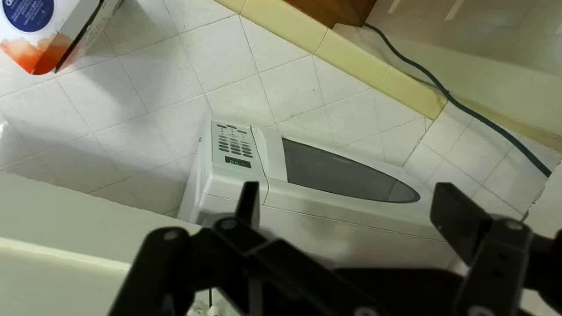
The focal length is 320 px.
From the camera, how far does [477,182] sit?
60.5cm

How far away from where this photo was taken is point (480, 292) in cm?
7.5

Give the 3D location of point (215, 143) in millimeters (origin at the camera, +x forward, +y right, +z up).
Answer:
(490, -103, 24)

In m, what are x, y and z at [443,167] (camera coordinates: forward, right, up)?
(0.678, 0.338, -0.017)

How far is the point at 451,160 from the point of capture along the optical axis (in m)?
0.666

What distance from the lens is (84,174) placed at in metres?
0.611

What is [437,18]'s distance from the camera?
773 millimetres

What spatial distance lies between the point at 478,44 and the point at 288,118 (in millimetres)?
423

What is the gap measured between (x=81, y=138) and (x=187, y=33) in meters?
0.270

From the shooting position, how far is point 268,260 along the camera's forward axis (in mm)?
89

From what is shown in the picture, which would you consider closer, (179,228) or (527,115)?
(179,228)

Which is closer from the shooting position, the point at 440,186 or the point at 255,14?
the point at 440,186

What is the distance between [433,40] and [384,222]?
518 mm

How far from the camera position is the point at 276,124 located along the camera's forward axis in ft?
2.133

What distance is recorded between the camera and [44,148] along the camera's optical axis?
1.883 feet

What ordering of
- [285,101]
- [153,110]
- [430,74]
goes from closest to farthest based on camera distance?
1. [153,110]
2. [285,101]
3. [430,74]

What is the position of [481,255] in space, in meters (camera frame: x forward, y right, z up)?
(0.092, 0.057, -0.028)

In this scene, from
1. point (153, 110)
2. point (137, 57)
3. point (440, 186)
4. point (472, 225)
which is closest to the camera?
point (472, 225)

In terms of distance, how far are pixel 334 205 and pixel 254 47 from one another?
318 mm

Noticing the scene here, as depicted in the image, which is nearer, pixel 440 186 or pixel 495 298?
pixel 495 298

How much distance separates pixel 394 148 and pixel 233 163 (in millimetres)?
433

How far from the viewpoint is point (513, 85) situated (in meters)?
0.591

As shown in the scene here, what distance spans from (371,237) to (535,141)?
0.326m
